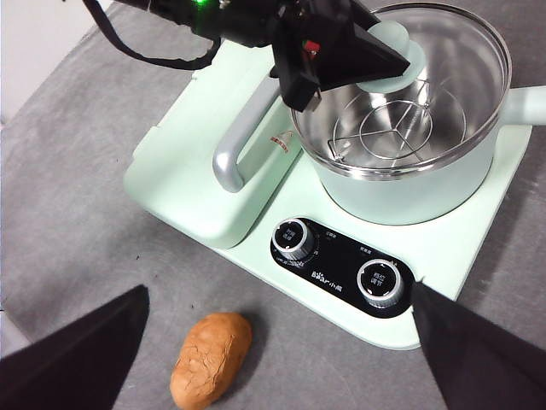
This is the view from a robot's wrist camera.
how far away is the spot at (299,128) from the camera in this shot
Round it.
Roughly 0.30 meters from the viewpoint.

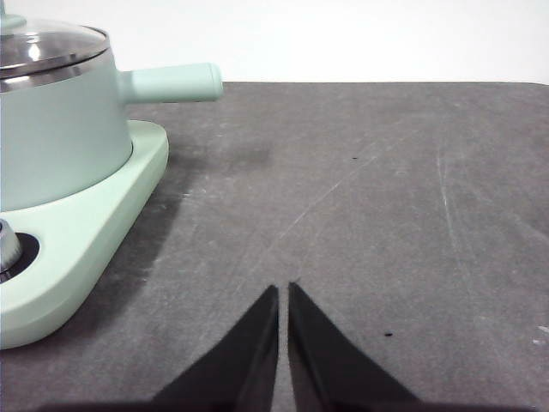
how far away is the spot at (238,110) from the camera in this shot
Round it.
Roughly 0.58 meters from the viewpoint.

